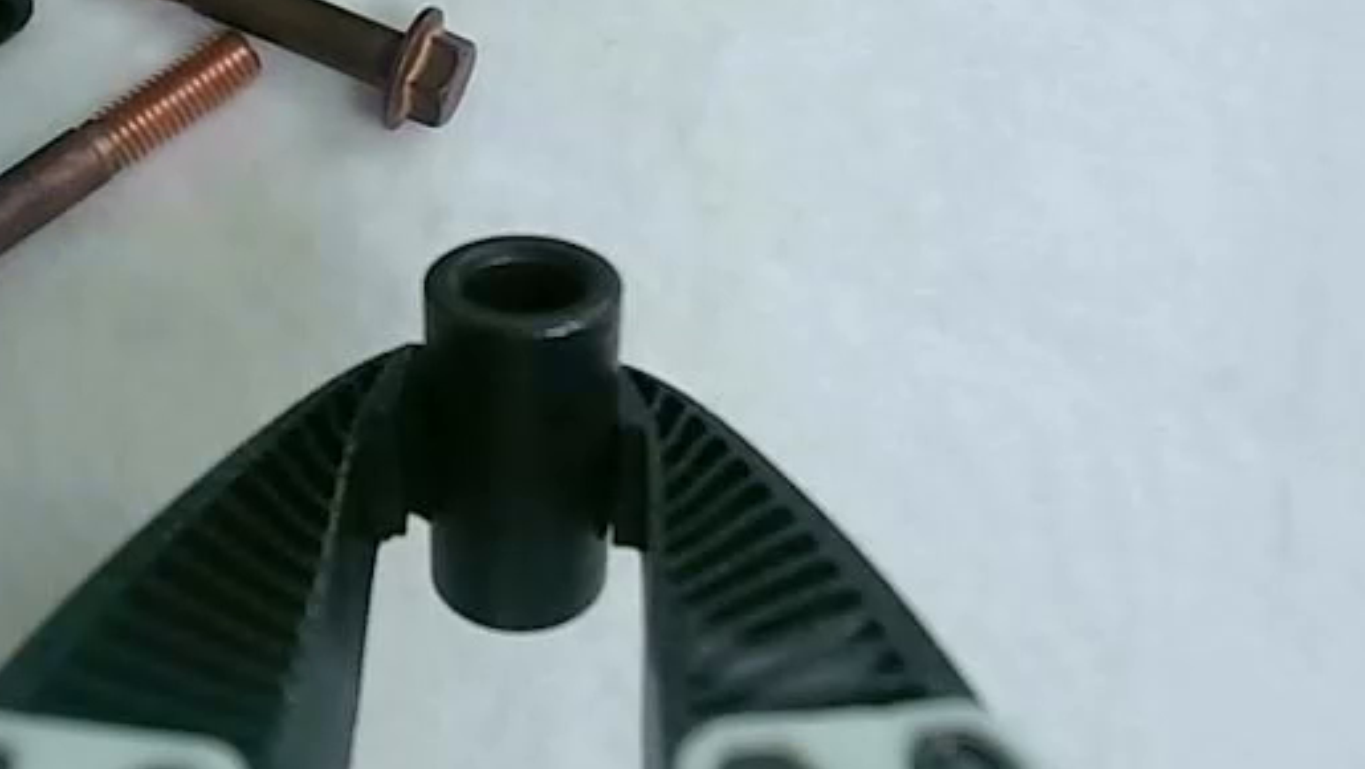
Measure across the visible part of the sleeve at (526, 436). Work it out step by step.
Real span: about 4.4 cm
Opposite edges: (518, 629), (535, 237)
Apparent span = sqrt((535 - 518)^2 + (629 - 237)^2) = 392 px
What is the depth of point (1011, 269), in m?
0.209
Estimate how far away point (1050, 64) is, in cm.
22.3
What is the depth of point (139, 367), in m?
0.180
